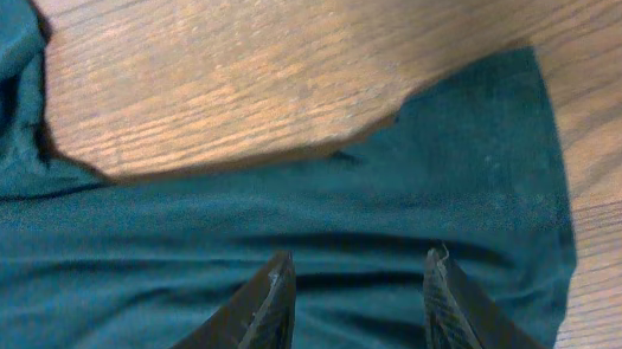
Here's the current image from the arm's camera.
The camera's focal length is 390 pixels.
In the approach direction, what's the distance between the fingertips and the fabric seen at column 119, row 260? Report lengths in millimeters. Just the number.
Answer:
125
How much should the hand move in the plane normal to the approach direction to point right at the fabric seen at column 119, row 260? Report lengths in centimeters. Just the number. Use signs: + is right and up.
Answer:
[-16, -11]
